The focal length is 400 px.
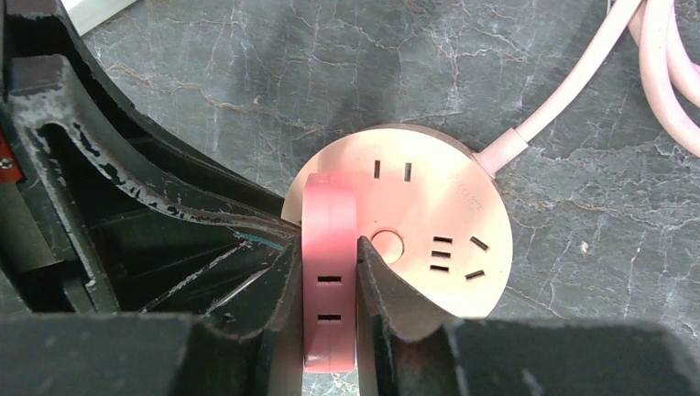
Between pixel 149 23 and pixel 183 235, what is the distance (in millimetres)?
146

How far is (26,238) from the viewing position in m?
0.09

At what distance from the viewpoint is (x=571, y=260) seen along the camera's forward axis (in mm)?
180

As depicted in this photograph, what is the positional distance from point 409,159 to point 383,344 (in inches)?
3.79

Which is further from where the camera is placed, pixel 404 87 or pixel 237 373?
pixel 404 87

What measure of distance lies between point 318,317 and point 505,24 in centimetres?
13.9

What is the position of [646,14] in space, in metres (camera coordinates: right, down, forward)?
(0.103, -0.064, 0.141)

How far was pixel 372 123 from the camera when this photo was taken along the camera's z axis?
0.622 ft

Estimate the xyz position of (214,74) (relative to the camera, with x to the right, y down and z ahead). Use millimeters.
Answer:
(-71, -65, 206)

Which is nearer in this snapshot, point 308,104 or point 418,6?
point 418,6

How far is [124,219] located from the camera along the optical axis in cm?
10.6

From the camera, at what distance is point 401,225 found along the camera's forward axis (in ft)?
0.54

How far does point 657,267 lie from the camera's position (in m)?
0.17

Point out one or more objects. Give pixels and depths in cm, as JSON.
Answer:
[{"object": "deeper pink flat plug", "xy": [329, 280], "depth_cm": 12.1}]

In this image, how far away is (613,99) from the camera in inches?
6.38

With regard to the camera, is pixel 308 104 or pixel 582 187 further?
pixel 308 104

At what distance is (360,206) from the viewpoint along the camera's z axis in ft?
0.55

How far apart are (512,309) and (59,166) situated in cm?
18.8
